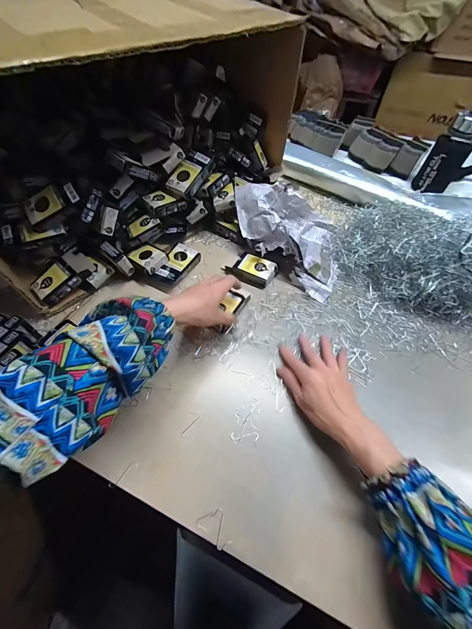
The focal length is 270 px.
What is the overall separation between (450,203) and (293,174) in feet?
1.176

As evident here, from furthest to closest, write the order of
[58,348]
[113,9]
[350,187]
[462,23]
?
1. [462,23]
2. [350,187]
3. [113,9]
4. [58,348]

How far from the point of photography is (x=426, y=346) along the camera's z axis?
0.447m

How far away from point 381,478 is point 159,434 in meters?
0.263

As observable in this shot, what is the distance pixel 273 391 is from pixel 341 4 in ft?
7.148

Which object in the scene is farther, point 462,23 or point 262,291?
point 462,23

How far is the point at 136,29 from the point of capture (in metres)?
0.347

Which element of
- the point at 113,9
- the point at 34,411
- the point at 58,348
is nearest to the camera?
the point at 34,411

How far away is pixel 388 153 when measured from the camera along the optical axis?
2.364 ft

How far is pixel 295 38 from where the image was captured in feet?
1.584

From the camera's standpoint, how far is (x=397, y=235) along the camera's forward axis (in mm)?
483

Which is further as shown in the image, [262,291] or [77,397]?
[262,291]

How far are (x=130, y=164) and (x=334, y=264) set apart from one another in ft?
1.354

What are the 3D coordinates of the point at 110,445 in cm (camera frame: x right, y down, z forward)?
(-16.2, 17.0, 34.6)

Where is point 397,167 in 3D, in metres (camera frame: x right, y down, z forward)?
(0.444, -0.405, 0.735)

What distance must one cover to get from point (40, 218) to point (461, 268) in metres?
0.673

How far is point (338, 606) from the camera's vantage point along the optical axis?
0.265 meters

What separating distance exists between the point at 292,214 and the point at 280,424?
419 mm

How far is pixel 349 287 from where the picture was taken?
0.519 meters

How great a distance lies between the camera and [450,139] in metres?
0.623

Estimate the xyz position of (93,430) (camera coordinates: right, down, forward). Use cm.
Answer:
(-12.7, 10.4, 23.9)

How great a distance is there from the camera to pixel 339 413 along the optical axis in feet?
1.061

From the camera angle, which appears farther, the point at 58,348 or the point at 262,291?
the point at 262,291
